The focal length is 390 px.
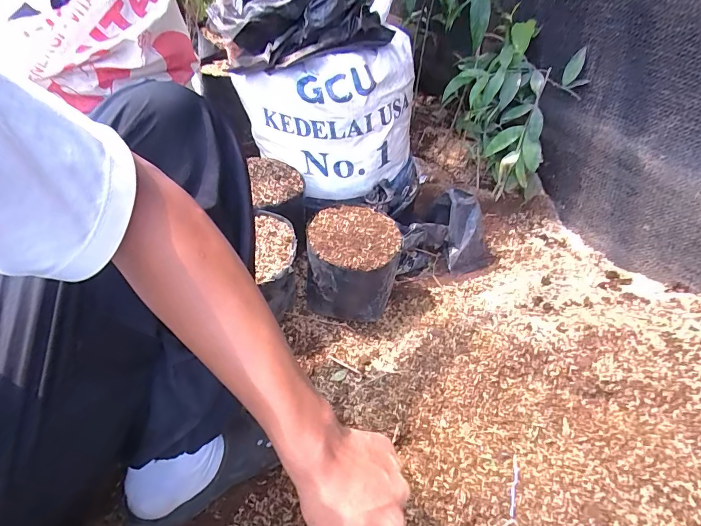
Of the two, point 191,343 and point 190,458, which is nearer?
point 191,343

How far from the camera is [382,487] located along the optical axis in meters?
0.32

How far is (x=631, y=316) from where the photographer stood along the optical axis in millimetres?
626

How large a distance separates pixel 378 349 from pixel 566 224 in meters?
0.59

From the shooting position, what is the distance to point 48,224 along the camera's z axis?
22.6 centimetres

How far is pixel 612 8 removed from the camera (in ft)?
2.42

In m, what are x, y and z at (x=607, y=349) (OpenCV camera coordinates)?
(0.373, 0.126, 0.566)

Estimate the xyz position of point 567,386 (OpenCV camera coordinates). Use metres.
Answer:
(0.315, 0.179, 0.565)

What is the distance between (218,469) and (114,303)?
0.862 ft

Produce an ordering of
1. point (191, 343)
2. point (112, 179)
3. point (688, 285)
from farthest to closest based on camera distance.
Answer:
point (688, 285), point (191, 343), point (112, 179)

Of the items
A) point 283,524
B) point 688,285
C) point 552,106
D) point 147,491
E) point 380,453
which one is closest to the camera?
point 380,453

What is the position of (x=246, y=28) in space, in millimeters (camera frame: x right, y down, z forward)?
(-192, -432, 719)

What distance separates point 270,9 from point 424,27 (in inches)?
24.09

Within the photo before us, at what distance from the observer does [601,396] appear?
1.782 ft

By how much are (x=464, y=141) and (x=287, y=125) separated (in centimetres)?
57.4

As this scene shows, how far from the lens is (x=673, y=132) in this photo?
0.70 metres

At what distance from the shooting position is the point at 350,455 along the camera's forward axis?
1.059ft

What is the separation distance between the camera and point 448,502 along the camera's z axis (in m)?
0.47

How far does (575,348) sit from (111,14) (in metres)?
0.91

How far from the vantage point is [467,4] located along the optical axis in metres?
0.92

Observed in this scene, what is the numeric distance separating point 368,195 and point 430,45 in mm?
655

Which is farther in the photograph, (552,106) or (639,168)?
(552,106)

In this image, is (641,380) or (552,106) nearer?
(641,380)
